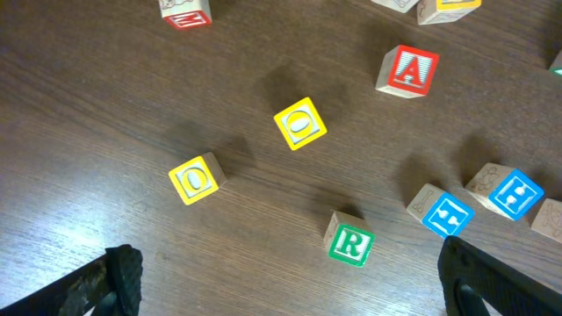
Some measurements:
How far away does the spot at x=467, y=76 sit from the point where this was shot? 231 millimeters.
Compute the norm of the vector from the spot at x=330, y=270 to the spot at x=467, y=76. 202 millimeters.
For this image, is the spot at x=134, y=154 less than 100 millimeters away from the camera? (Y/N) N.
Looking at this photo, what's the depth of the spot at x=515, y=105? 232 millimeters.
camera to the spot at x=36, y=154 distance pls 257 millimeters.
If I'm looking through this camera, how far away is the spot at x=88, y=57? 243 millimeters.
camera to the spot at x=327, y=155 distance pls 245 millimeters.
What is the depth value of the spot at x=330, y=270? 259 millimeters.
